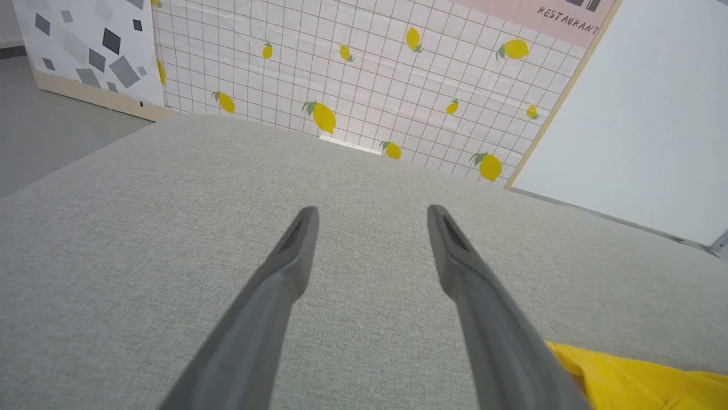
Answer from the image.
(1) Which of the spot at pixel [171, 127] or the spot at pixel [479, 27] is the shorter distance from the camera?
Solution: The spot at pixel [171, 127].
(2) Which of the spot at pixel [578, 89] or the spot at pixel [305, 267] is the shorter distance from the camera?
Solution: The spot at pixel [305, 267].
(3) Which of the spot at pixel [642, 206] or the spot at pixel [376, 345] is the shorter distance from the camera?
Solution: The spot at pixel [376, 345].
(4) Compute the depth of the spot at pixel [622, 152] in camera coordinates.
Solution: Approx. 103.5 cm.
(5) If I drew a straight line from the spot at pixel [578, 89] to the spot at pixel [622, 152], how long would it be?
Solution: Approx. 34.1 cm.
